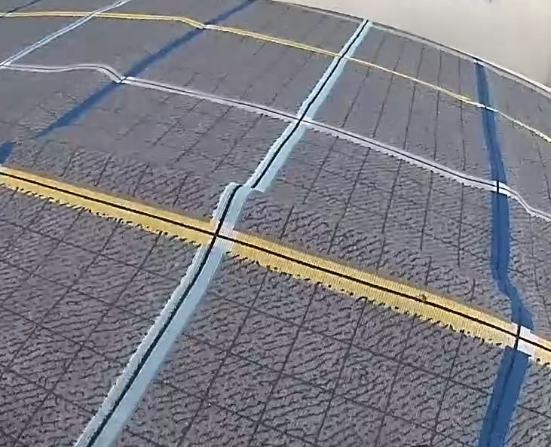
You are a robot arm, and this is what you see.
The estimated distance from the plaid tablecloth at (269, 372) to the spot at (100, 97) is 179 mm.
The plaid tablecloth at (269, 372) has a depth from the camera of 126 mm.
Relative to the camera, the spot at (506, 252) sits at a depth of 184 mm.
Measured in 3D, the distance from the spot at (225, 259) to the spot at (420, 228) is 82 mm.
From the spot at (133, 152) to the spot at (82, 305) it is 85 mm.
Measured from the camera, the spot at (100, 97) is 233 mm away.
Between the spot at (133, 152) and the spot at (82, 305), the object deeper in the scene is the spot at (133, 152).
The camera's distance to the spot at (50, 259) comes out to 144 mm.
